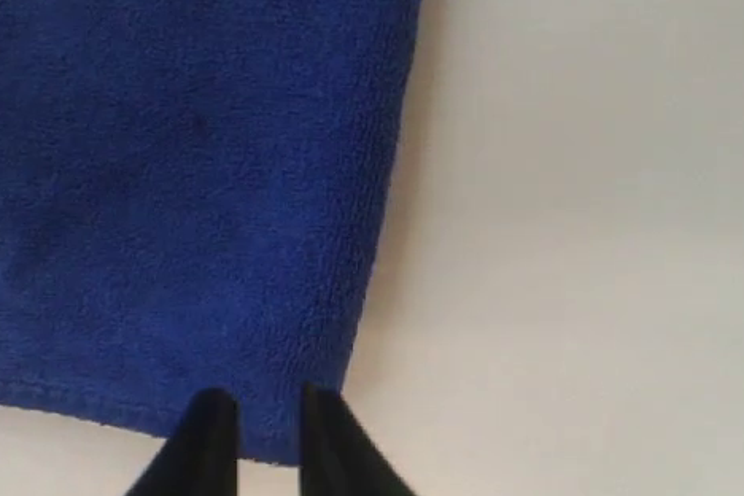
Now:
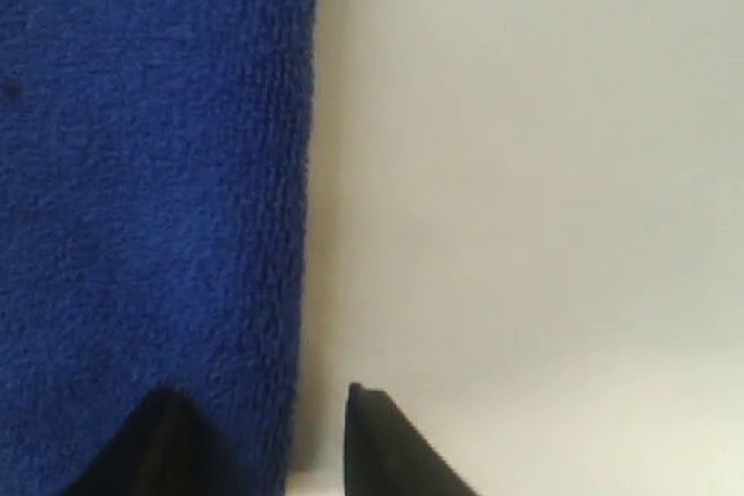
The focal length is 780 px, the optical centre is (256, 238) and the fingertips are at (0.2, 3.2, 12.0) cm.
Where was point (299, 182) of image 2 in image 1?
[382, 195]
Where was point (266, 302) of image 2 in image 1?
[350, 274]
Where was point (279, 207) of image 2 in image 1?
[366, 211]
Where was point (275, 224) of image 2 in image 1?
[363, 221]
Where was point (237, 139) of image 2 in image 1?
[344, 162]
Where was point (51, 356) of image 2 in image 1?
[198, 300]
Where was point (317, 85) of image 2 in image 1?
[401, 134]
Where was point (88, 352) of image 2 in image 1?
[218, 300]
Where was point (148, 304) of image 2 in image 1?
[264, 269]
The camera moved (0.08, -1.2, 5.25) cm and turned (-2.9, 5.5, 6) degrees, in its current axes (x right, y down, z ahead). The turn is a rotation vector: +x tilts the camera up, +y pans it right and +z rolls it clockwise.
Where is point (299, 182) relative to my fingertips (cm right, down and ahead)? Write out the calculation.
Same point in image 1: (382, 195)
Lens distortion: small
Corrected for the turn = (382, 195) rotated by (2.9, -5.5, -6) degrees = (299, 147)
Disparity in y = 147 - 182 = -35 px
Pixels from centre = 147 - 238 = -91 px
Depth = (focal length * move down - pixels from centre * move ahead) / disparity = (780 * (-1.2) - (-91) * 5.25) / (-35) = (-936 - (-477.75)) / (-35) = -458.25 / (-35) = 13.1 cm
Right of the camera = (x - centre x) * depth / focal length = (299 - 256) * 13.1 / 780 = 0.7 cm
Down from the camera = (y - centre y) * depth / focal length = (182 - 238) * 13.1 / 780 = -0.9 cm
From the fingertips = (right, down, depth) - fingertips = (0.7, -0.9, 13.1) - (0.2, 3.2, 12.0) = (0.5, -4.1, 1.1) cm
Is that point where the fingertips would close? no
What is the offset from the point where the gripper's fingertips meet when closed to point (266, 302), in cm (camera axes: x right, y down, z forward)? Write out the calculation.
Same point in image 1: (350, 274)
Lens distortion: small
Corrected for the turn = (350, 274) rotated by (2.9, -5.5, -6) degrees = (276, 228)
Disparity in y = 228 - 302 = -74 px
Pixels from centre = 228 - 238 = -10 px
Depth = (focal length * move down - pixels from centre * move ahead) / disparity = (780 * (-1.2) - (-10) * 5.25) / (-74) = (-936 - (-52.5)) / (-74) = -883.5 / (-74) = 11.9 cm
Right of the camera = (x - centre x) * depth / focal length = (266 - 256) * 11.9 / 780 = 0.2 cm
Down from the camera = (y - centre y) * depth / focal length = (302 - 238) * 11.9 / 780 = 1.0 cm
From the fingertips = (right, down, depth) - fingertips = (0.2, 1.0, 11.9) - (0.2, 3.2, 12.0) = (0.0, -2.2, -0.1) cm
Is that point where the fingertips would close? no
